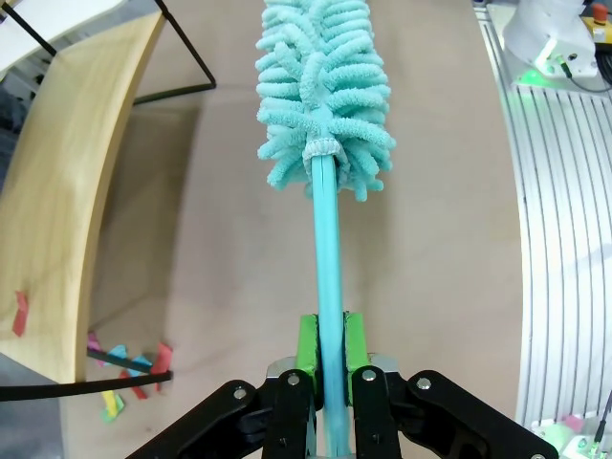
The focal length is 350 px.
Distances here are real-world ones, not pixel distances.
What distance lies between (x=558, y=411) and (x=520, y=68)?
615 millimetres

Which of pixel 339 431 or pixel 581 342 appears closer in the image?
pixel 339 431

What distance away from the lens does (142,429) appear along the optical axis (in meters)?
0.361

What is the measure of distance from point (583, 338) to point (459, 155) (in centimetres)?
36.3

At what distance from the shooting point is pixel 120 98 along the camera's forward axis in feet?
0.933

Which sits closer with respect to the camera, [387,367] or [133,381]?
[387,367]

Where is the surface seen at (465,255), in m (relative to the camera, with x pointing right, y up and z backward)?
(0.166, -0.022, -0.347)

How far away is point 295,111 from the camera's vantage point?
0.455 ft

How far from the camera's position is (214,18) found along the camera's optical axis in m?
0.515

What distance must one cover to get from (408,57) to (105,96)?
0.381 m

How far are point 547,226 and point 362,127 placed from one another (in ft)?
1.604

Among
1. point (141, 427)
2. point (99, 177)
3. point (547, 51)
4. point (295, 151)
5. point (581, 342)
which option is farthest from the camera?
point (547, 51)

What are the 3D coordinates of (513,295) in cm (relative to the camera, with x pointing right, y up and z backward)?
(21.8, -6.4, -32.6)

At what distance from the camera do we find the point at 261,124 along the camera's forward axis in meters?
0.434

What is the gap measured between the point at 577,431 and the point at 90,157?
73.2 centimetres

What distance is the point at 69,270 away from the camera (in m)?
0.248

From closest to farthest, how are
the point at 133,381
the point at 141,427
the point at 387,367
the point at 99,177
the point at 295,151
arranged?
the point at 387,367 → the point at 295,151 → the point at 99,177 → the point at 133,381 → the point at 141,427

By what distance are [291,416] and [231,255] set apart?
0.319m

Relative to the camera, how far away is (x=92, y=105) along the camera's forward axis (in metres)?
0.293

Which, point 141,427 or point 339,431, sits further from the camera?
point 141,427

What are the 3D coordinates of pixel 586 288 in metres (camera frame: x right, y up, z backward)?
(0.443, -0.084, -0.426)

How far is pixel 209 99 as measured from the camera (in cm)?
46.3

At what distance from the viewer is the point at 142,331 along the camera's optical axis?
0.394 meters
